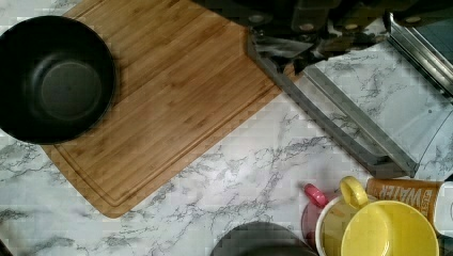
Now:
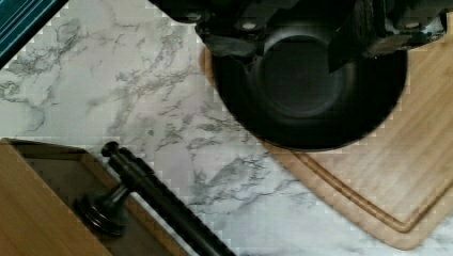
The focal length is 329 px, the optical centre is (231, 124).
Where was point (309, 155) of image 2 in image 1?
[63, 146]
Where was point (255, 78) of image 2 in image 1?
[35, 86]
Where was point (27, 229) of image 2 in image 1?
out of view
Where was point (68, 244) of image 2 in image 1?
out of view
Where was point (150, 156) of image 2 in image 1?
out of view
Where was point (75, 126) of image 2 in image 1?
out of view
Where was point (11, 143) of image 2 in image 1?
out of view
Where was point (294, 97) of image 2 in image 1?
[61, 104]
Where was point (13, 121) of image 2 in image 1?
out of view
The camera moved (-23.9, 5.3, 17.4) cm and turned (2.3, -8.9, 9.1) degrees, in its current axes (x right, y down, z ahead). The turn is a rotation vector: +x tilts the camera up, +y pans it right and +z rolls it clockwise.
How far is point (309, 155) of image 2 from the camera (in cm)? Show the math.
Match in image 1: (63, 146)
Lens distortion: small
Corrected for the turn = (63, 146) rotated by (-2.3, 8.9, -9.1) degrees = (128, 178)
Shift in x = 128 − 309 = -181 px
Pixels from centre = 128 − 231 = -103 px
Depth = (focal length × move right − pixels from centre × move ahead) / shift = (329 × (-23.9) − (-103) × 17.4) / (-181) = (-7863.1 − (-1792.2)) / (-181) = -6070.9 / (-181) = 33.5 cm
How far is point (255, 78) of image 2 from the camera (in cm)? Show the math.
Match in image 1: (35, 86)
Lens distortion: small
Corrected for the turn = (35, 86) rotated by (-2.3, 8.9, -9.1) degrees = (97, 127)
Shift in x = 97 − 255 = -158 px
Pixels from centre = 97 − 231 = -134 px
Depth = (focal length × move right − pixels from centre × move ahead) / shift = (329 × (-23.9) − (-134) × 17.4) / (-158) = (-7863.1 − (-2331.6)) / (-158) = -5531.5 / (-158) = 35.0 cm
